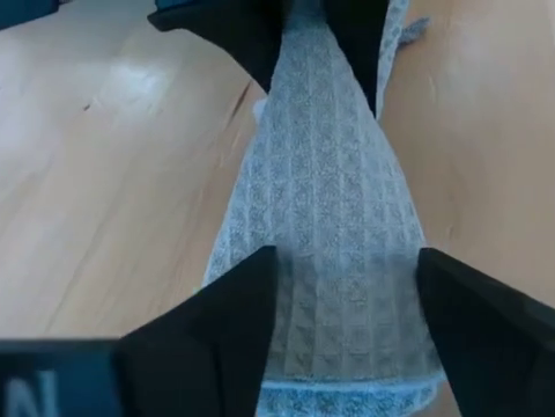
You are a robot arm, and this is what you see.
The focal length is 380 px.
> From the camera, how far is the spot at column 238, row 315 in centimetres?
7.2 centimeters
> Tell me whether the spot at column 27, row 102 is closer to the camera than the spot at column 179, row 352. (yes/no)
no
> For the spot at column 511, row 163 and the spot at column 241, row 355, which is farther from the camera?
the spot at column 511, row 163
